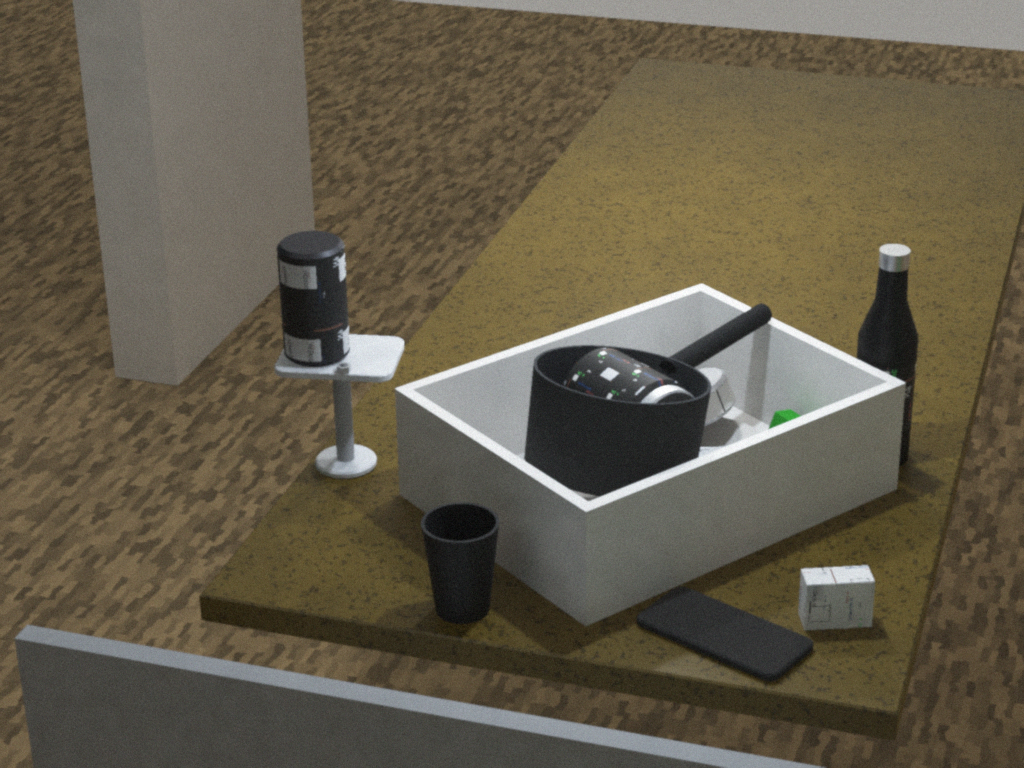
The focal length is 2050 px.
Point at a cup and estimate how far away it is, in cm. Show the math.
Location: (461, 559)
Edge pixels: (460, 502), (460, 623)
Span in the image = 623 - 502 = 121 px
Real span ≈ 10.9 cm
Depth = focal length × real span / span in the image = 2050 × 10.9 / 121 = 184.7 cm
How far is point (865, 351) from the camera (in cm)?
204.8
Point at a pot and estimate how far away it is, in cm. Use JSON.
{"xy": [622, 430], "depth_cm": 186.8}
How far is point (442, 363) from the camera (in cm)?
232.4
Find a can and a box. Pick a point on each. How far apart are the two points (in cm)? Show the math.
Can: pixel (313, 298), depth ≈ 199.4 cm
Box: pixel (836, 597), depth ≈ 182.2 cm
Difference across the image ≈ 55.4 cm
Depth difference = 199.4 - 182.2 = 17.2 cm
Straight-line distance = √(difference across the image² + depth difference²) = √(55.4² + 17.2²) = 58.0 cm
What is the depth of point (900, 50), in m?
6.24
